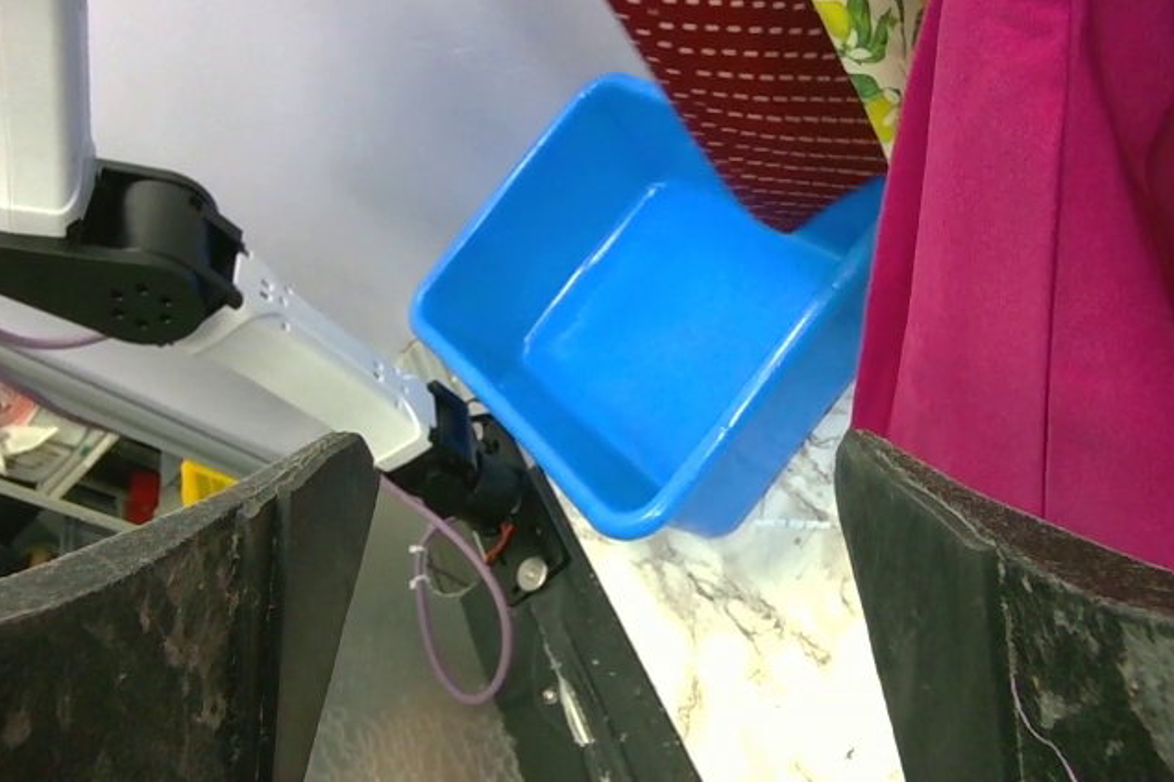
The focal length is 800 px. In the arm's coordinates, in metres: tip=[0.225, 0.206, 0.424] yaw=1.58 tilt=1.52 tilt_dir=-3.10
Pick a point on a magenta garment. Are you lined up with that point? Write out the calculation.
Magenta garment: at (1139, 207)
Spot straight below the gripper: (1019, 759)
Gap right in the image ≈ 0.110 m
Gap up in the image ≈ 0.080 m
Image right, in the arm's axes = (cos(yaw), sin(yaw)) = (cos(1.58), sin(1.58)) = (-0.009, 1.000)
Image up, in the arm's axes = (-sin(yaw), cos(yaw)) = (-1.000, -0.009)
Move = gap right × image right + gap up × image up = 0.110 × (-0.009, 1.000) + 0.080 × (-1.000, -0.009) = (-0.081, 0.109) m
Target = tip + move = (0.225, 0.206) + (-0.081, 0.109) = (0.144, 0.315) m
Length of the move = √((-0.081)² + 0.109²) = 0.136 m
Lined up (within 0.02 m)? 0.136 ≥ 0.02, so no
